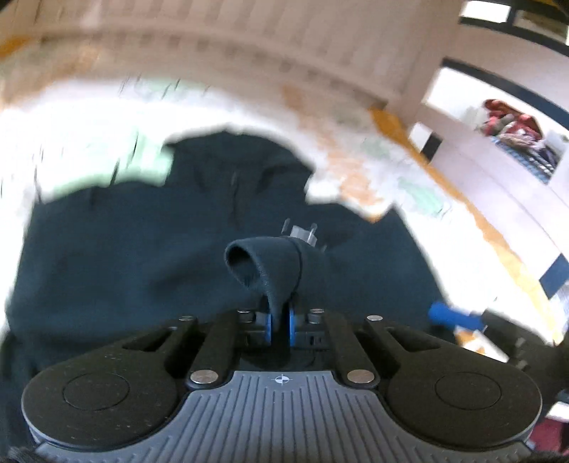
Which has more distance from the camera: point (112, 333) or point (322, 82)? Reply in plain English. Answer: That's point (322, 82).
What depth would a depth sensor at the camera report for point (100, 205) (mm)? A rough figure will do. Reply in plain English. Answer: It's 235 mm away.
How far does point (294, 321) lie from the point of view of this shot (mm)? A rough figure will do. Reply in plain English. Answer: It's 102 mm away.
Distance of point (322, 82) relative to point (111, 240) (mm)? A rough figure will do. Reply in plain English. Answer: Just about 1109 mm.
